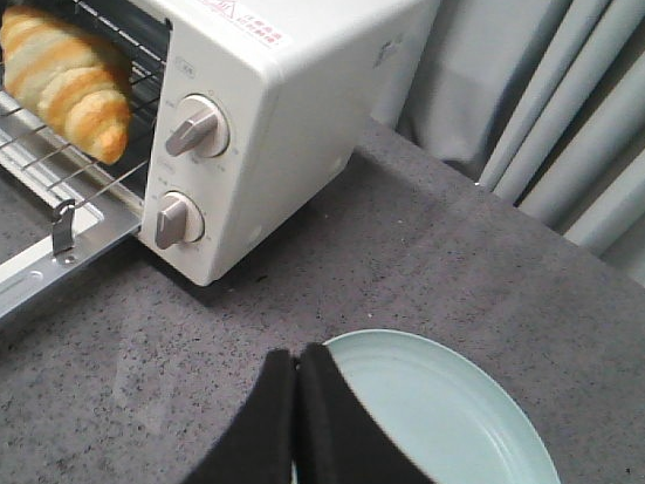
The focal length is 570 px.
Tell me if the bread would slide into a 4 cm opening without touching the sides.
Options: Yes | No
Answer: No
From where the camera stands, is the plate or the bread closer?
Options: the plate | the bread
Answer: the bread
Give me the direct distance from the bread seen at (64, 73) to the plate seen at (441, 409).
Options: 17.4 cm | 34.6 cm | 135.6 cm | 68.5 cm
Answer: 34.6 cm
